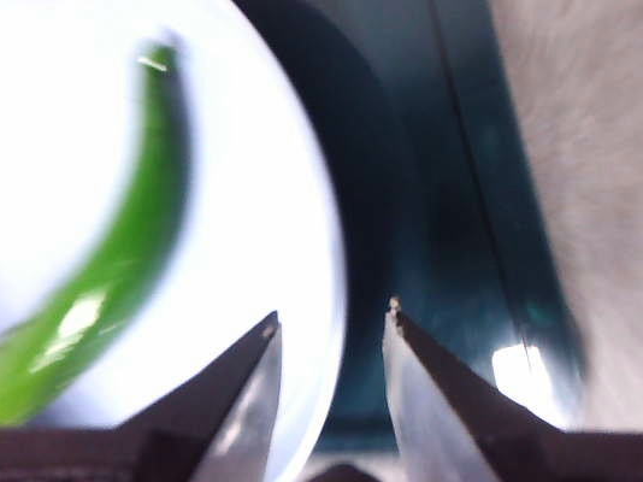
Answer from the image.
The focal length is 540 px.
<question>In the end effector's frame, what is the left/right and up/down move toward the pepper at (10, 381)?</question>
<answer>0.119 m left / 0.055 m down.</answer>
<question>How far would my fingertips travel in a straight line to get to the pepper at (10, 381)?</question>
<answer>0.144 m.</answer>
